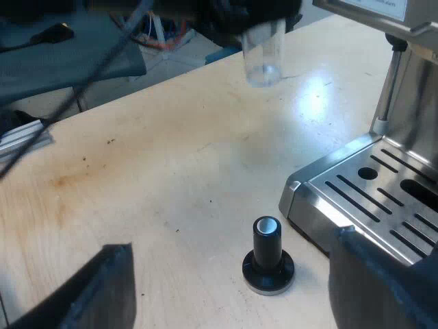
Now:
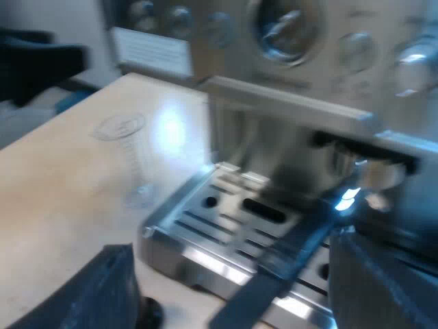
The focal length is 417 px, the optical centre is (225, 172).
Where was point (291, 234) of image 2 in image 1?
out of view
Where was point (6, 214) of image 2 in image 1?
[163, 138]
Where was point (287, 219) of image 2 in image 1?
out of view
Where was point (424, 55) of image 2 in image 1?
out of view
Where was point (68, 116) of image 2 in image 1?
[231, 61]
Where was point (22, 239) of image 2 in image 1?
[173, 163]
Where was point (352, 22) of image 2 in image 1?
out of view
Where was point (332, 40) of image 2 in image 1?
out of view
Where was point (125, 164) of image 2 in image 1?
[278, 117]
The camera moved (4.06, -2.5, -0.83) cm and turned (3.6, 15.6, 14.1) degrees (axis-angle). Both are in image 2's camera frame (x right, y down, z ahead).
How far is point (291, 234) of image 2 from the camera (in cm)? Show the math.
In image 1: out of view, so can't triangulate
Depth by eye ≈ 27.2 cm
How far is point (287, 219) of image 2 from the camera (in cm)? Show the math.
In image 1: out of view, so can't triangulate
Depth by eye ≈ 42.3 cm
